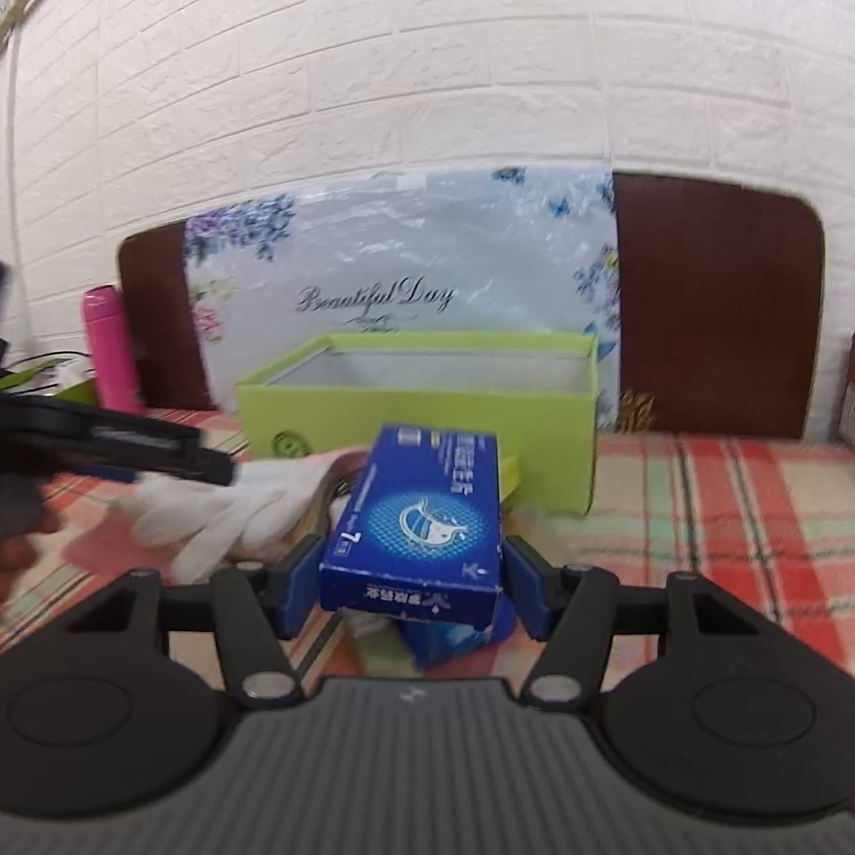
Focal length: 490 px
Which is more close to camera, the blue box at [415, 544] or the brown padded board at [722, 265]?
the blue box
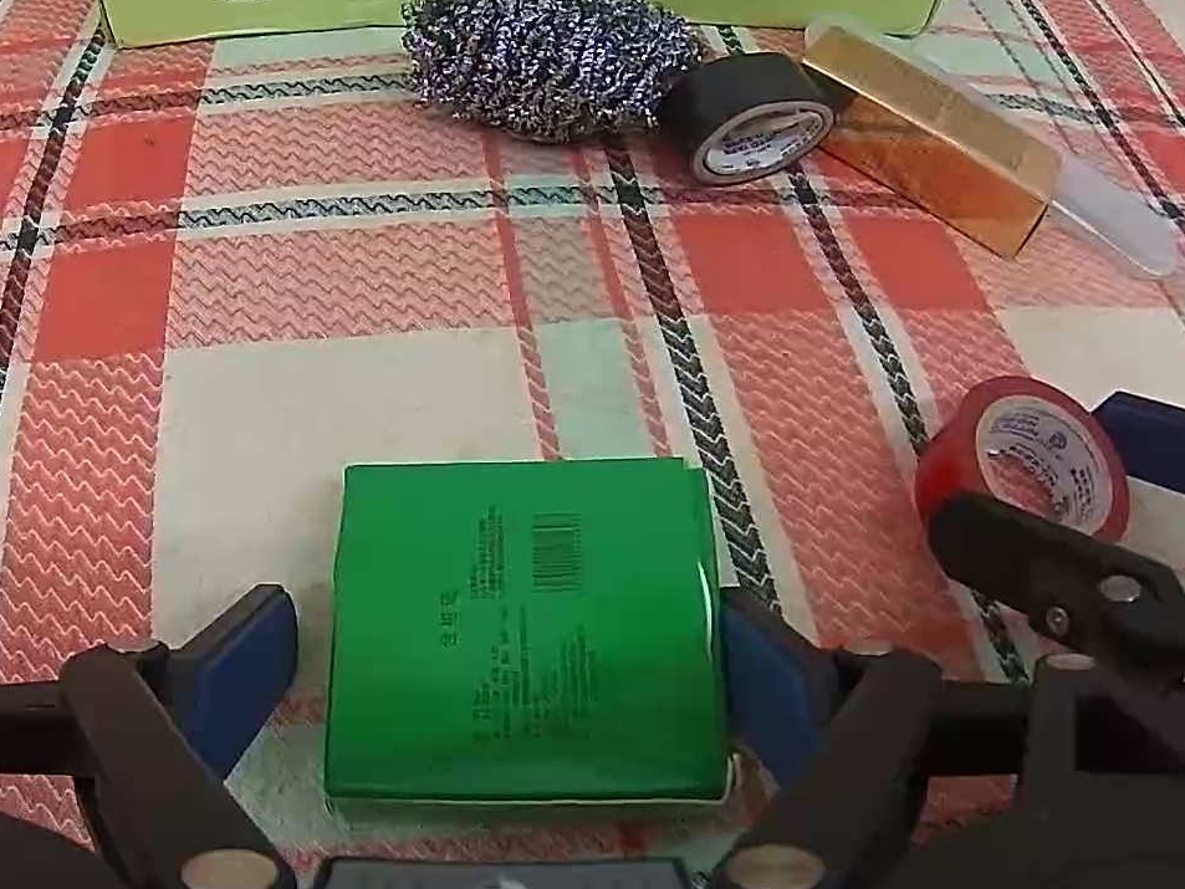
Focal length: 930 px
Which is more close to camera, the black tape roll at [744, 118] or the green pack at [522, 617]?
the green pack
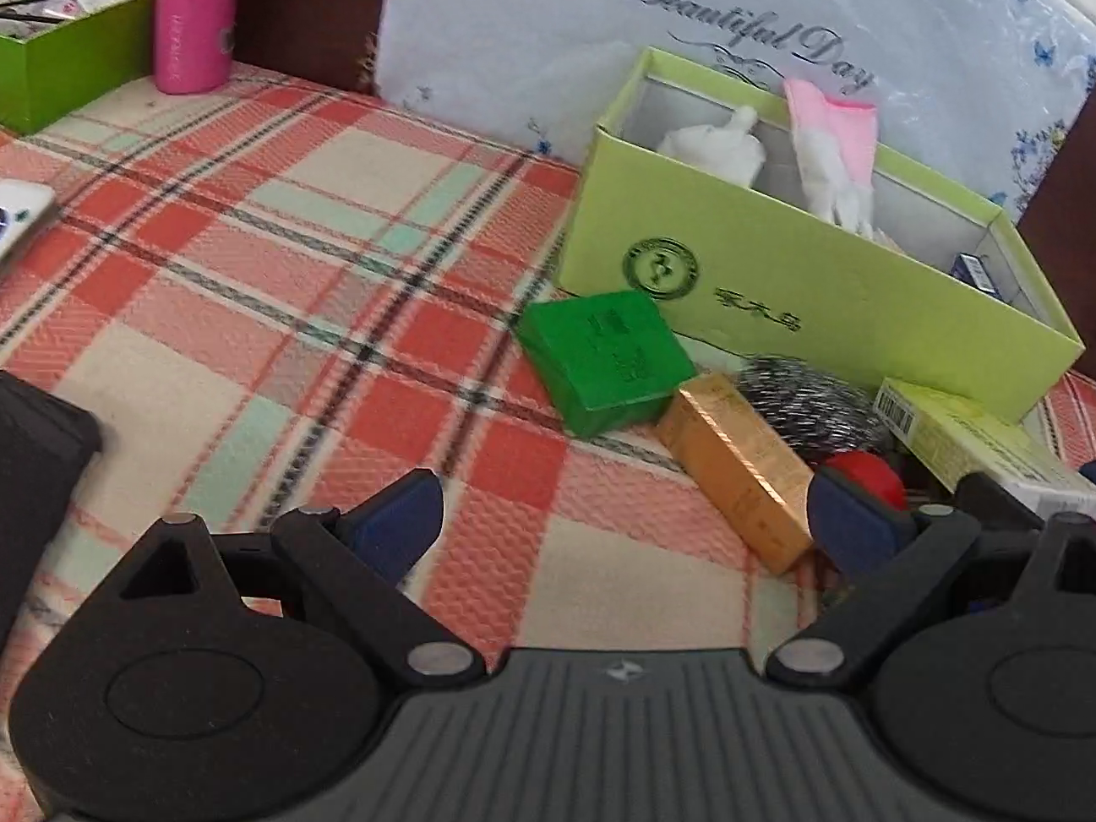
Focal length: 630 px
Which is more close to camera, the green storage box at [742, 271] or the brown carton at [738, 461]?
the brown carton
